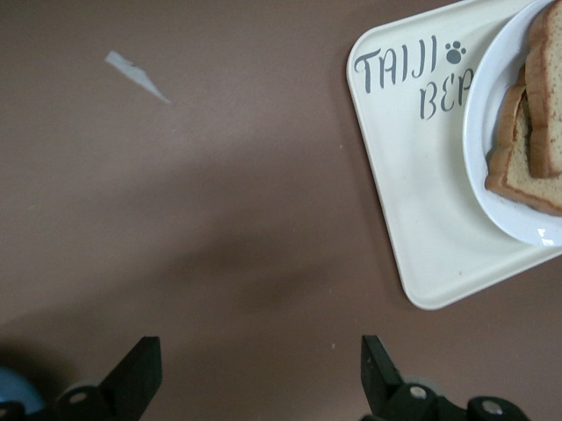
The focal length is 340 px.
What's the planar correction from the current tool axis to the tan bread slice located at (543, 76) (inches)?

It's 8.7 in right and 6.5 in up.

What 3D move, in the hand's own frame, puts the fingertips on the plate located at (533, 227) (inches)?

You'd move 10.1 in right, 1.3 in up and 6.8 in forward.

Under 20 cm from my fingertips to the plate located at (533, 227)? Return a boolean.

false

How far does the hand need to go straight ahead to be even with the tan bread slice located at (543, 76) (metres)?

Roughly 0.126 m ahead of the tips.

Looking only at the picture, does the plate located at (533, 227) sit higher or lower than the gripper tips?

In the picture, the plate located at (533, 227) appears higher than the gripper tips.

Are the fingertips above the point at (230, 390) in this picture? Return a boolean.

True.

